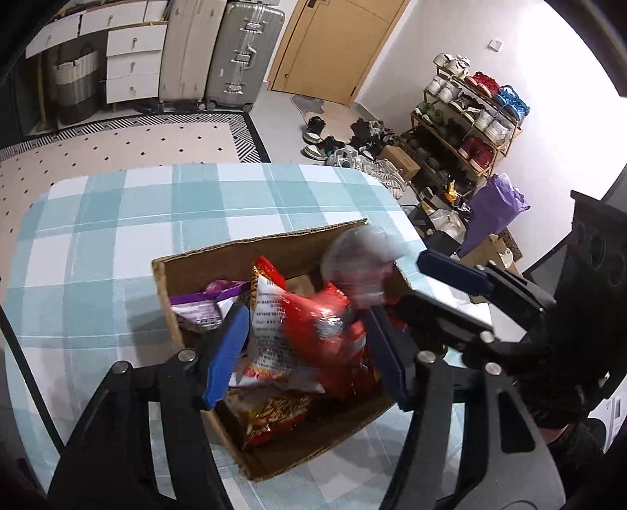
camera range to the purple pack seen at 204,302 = 18.0 centimetres.
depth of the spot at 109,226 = 25.7 centimetres.
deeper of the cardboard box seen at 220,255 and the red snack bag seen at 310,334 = The cardboard box.
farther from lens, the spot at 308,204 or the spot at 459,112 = The spot at 459,112.
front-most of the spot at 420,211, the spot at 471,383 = The spot at 471,383.
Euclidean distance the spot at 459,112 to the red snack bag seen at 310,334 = 175.0 centimetres.
